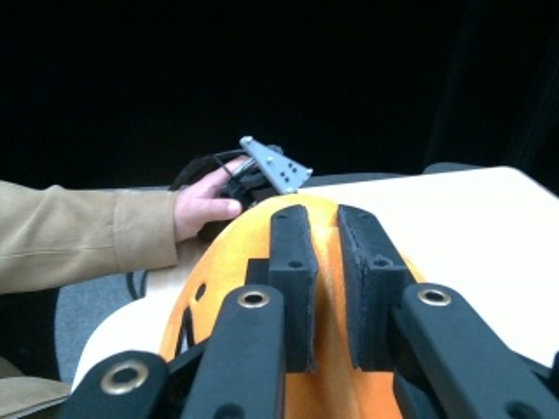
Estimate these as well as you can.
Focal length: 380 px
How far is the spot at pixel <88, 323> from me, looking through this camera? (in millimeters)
roughly 1249 mm
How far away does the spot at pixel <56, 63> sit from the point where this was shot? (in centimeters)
roughly 110.3 cm
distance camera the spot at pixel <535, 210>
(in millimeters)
roughly 544 mm
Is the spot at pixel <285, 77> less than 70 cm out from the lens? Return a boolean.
false
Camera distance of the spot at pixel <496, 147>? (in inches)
roughly 64.7 in
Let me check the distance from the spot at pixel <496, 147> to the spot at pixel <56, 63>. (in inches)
roughly 66.7 in
